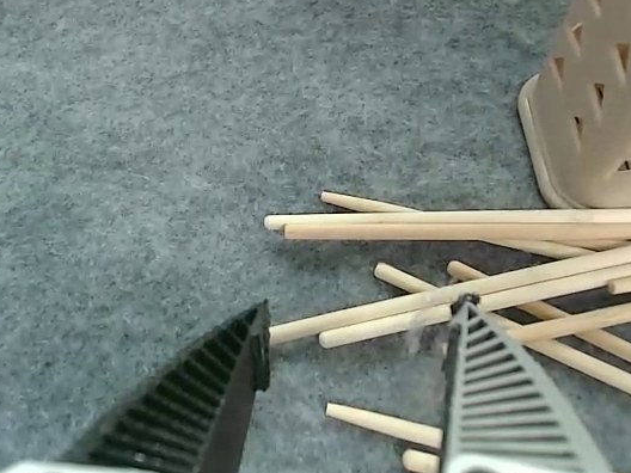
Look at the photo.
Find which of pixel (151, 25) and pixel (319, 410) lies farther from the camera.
pixel (151, 25)

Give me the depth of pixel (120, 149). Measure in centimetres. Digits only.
22.1

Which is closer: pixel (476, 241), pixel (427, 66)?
pixel (476, 241)

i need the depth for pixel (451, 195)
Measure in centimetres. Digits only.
20.6

